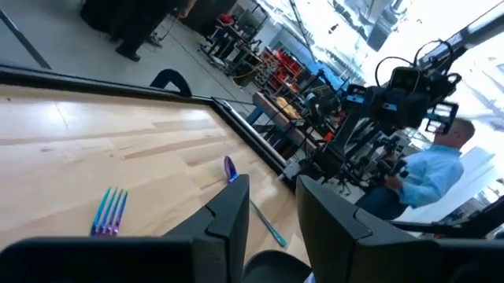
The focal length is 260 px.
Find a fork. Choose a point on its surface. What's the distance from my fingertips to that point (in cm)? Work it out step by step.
Where the fingertips would meet: pixel (277, 188), depth ~ 11.0 cm
Fork: pixel (105, 227), depth ~ 25.5 cm
Ahead = object depth - fingertip depth = 25.5 - 11.0 = 14.5 cm
Right of the fingertips ~ -15.9 cm
Down from the fingertips ~ 6.6 cm
Distance = sqrt(ahead**2 + right**2 + down**2) = sqrt(14.5**2 + (-15.9)**2 + 6.6**2) = 22.5 cm
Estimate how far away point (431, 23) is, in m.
3.503
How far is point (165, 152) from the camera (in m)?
0.437
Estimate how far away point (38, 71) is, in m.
0.342
